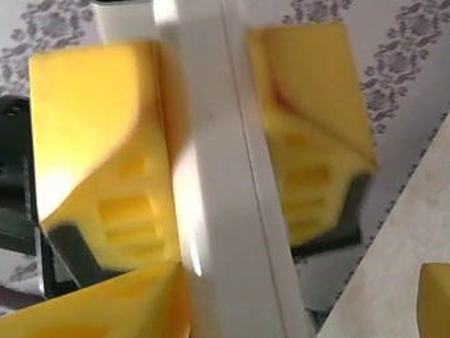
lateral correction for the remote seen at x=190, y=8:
Left.
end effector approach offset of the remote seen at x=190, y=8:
1 inch.
